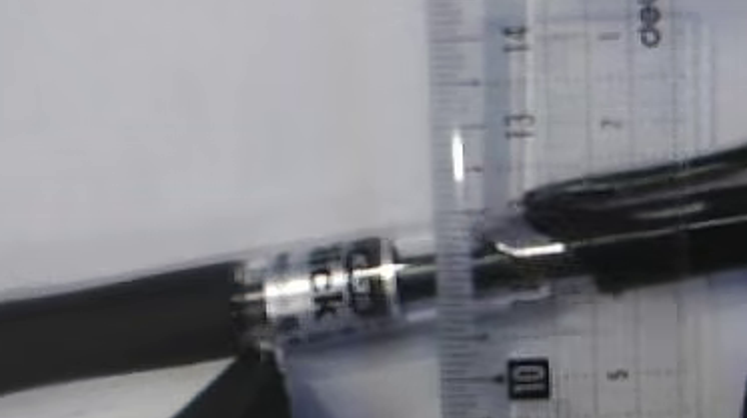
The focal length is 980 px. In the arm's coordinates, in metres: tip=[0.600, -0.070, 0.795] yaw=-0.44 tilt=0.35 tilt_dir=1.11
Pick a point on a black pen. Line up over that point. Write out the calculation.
Black pen: pixel (479, 257)
Spot straight below the gripper: (509, 366)
Error right in the picture ≈ -0.005 m
Error up in the picture ≈ 0.014 m
Picture right, in the arm's axes = (cos(yaw), sin(yaw)) = (cos(-0.44), sin(-0.44)) = (0.905, -0.426)
Picture up, in the arm's axes = (-sin(yaw), cos(yaw)) = (0.426, 0.905)
Move = error right × picture right + error up × picture up = -0.005 × (0.905, -0.426) + 0.014 × (0.426, 0.905) = (0.001, 0.015) m
New position = tip + move = (0.600, -0.070) + (0.001, 0.015) = (0.601, -0.055) m
Length of the move = √(0.001² + 0.015²) = 0.015 m
Lined up before the move (within 0.02 m)? 0.015 < 0.02, so yes
